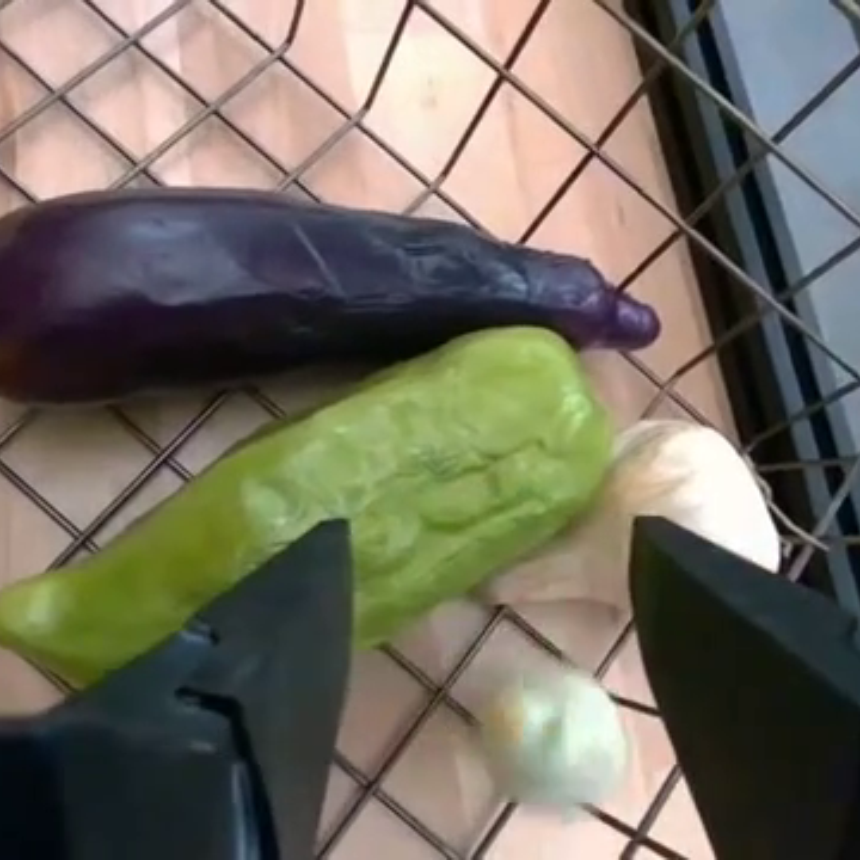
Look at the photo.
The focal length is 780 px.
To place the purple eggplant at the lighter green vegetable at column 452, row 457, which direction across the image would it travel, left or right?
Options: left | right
right
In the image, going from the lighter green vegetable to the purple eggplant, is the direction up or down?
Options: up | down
up
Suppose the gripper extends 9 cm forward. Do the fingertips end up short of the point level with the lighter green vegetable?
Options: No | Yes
No
